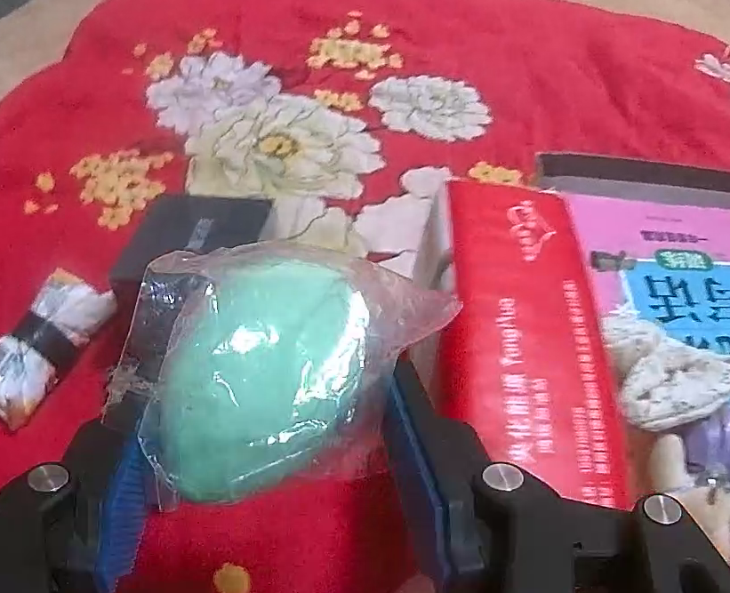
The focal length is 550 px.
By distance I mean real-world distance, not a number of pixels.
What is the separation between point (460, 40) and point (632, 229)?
30.7cm

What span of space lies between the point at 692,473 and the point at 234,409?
0.218 m

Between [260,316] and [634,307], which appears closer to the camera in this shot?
[260,316]

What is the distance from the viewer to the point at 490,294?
21.9 cm

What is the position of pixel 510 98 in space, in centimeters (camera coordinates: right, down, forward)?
(14.1, -18.0, 47.8)

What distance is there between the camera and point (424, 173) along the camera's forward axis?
15.64 inches

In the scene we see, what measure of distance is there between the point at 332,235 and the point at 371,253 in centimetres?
3.0

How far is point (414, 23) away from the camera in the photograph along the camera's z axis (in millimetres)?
565

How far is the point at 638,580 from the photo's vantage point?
65 millimetres

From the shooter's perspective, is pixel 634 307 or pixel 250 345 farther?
pixel 634 307

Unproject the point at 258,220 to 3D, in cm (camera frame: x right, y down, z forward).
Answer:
(-5.7, -4.0, 28.8)

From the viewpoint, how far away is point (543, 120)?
45.8 cm

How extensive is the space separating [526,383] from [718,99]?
48.0cm

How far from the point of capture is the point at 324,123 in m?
0.451

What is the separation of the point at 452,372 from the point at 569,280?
0.071 m

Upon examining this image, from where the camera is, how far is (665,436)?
0.223 meters

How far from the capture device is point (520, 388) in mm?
192

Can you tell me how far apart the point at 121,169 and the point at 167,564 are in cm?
31.0

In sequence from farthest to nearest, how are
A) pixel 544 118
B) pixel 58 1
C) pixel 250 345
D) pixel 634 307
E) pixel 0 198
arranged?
pixel 58 1, pixel 544 118, pixel 0 198, pixel 634 307, pixel 250 345

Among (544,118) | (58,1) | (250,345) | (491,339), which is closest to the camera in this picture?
(250,345)

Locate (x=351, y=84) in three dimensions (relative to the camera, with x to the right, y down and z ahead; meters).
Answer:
(-0.009, -0.199, 0.492)

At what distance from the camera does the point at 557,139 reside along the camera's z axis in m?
0.439

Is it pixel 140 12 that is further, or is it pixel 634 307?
pixel 140 12
